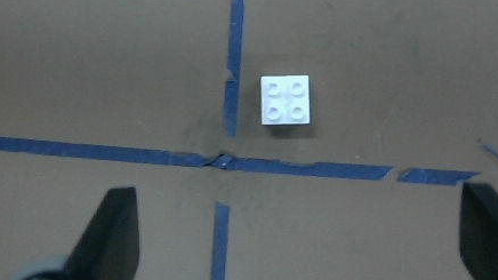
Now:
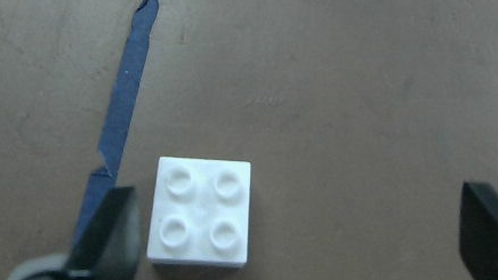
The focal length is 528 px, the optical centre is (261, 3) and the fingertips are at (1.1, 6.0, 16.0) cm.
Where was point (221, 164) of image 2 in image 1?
[292, 78]
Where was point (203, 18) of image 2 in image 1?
out of view
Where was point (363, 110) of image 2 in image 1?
[371, 34]
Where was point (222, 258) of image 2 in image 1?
[297, 122]
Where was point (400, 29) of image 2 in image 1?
out of view
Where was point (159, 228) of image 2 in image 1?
[266, 111]
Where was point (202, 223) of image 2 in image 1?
[286, 107]
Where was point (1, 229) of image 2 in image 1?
[187, 112]
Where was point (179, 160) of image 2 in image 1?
[271, 78]
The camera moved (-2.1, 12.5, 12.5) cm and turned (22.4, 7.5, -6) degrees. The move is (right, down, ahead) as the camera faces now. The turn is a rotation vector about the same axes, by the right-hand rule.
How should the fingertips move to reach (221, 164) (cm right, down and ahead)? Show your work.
Match in image 1: (292, 78)
Lens distortion: small
With the camera's turn undone = (292, 78) rotated by (-22.4, -7.5, 6) degrees = (200, 314)
Disparity in y = 314 - 164 = 150 px
Pixels from centre = 314 - 3 = 311 px
Depth = (focal length * move down - pixels from centre * move ahead) / disparity = (528 * 12.5 - 311 * 12.5) / 150 = (6600 - 3887.5) / 150 = 2712.5 / 150 = 18.1 cm
Right of the camera = (x - centre x) * depth / focal length = (221 - 261) * 18.1 / 528 = -1.4 cm
Down from the camera = (y - centre y) * depth / focal length = (164 - 3) * 18.1 / 528 = 5.5 cm
Offset = (right, down, depth) - fingertips = (-1.4, 5.5, 18.1) - (1.1, 6.0, 16.0) = (-2.5, -0.5, 2.1) cm
If I closed now, would that point be between the fingertips? no
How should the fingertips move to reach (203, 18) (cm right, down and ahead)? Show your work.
Match in image 1: out of view, so can't triangulate
Estimated depth: about 23.2 cm
Right of the camera = (x - centre x) * depth / focal length = (203 - 261) * 23.2 / 528 = -2.5 cm
Down from the camera = (y - centre y) * depth / focal length = (18 - 3) * 23.2 / 528 = 0.7 cm
Offset = (right, down, depth) - fingertips = (-2.5, 0.7, 23.2) - (1.1, 6.0, 16.0) = (-3.6, -5.3, 7.2) cm
If I closed now, would that point be between the fingertips? no
